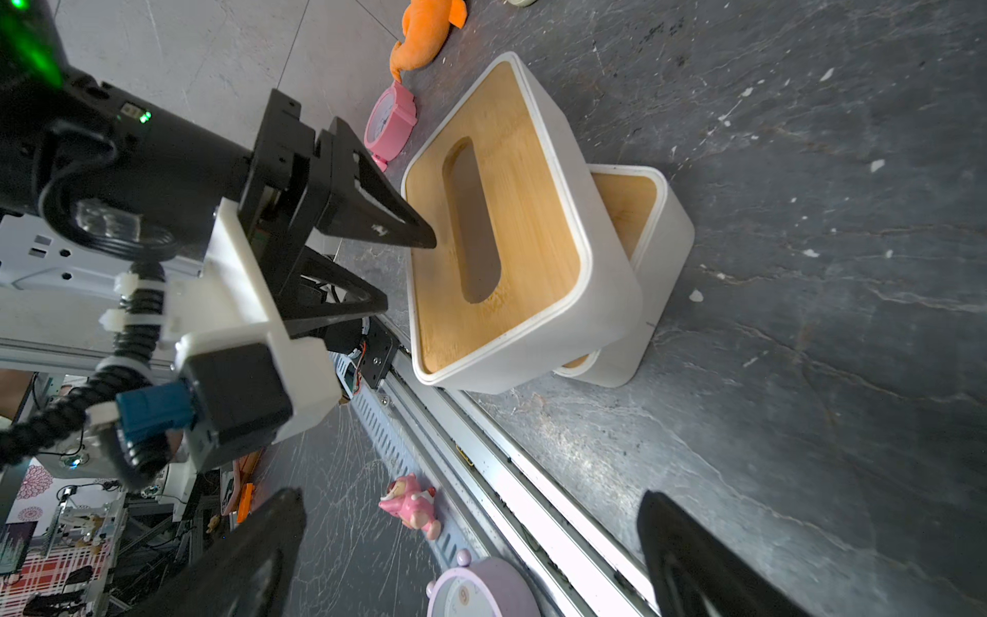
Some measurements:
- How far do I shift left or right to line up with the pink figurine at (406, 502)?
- 65 millimetres to the left
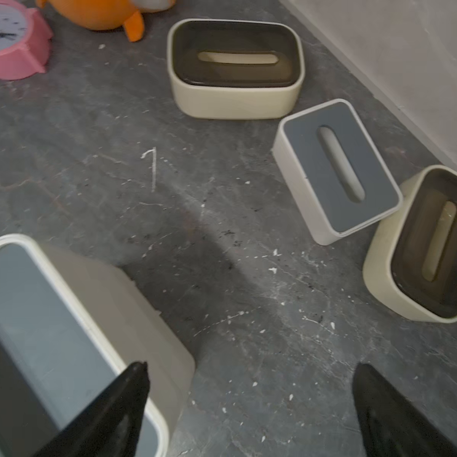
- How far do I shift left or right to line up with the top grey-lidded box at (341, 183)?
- 120 millimetres to the right
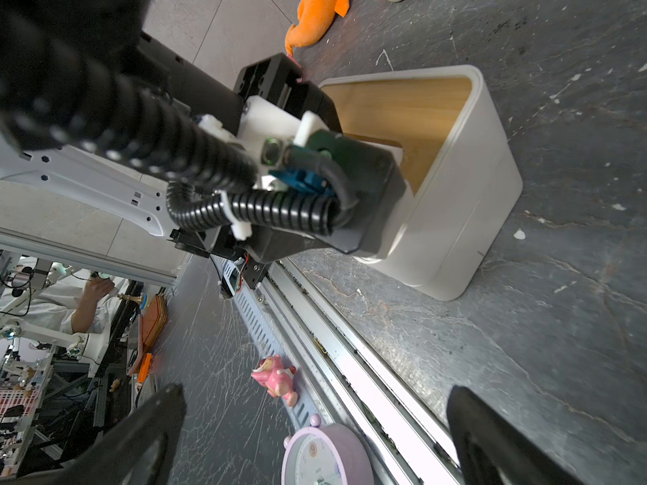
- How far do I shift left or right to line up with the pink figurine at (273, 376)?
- 57 millimetres to the left
